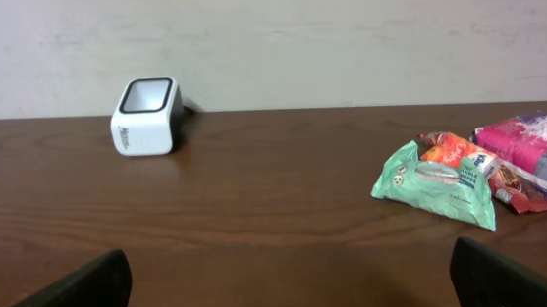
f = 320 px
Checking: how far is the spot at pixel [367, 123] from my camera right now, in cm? 54.6 centimeters
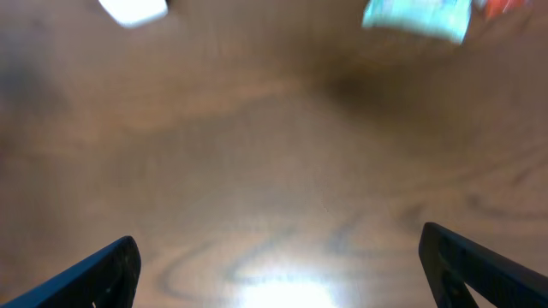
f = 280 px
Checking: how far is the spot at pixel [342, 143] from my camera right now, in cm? 35.9 centimeters
